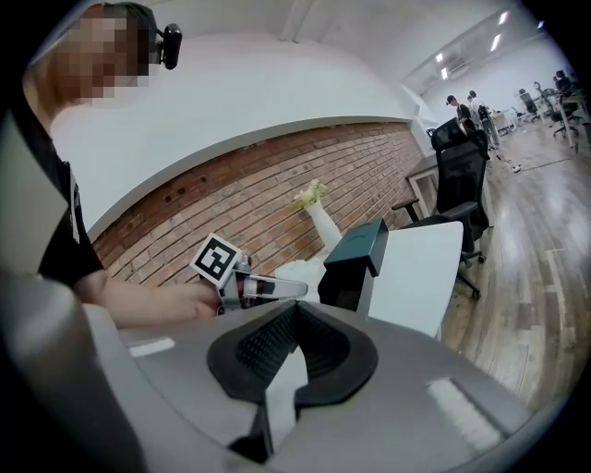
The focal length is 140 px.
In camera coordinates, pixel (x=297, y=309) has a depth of 9.8 centimetres.
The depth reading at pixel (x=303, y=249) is 72.8 centimetres.
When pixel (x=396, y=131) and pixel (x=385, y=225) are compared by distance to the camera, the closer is pixel (x=385, y=225).
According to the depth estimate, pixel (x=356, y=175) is 93.9 centimetres from the camera.
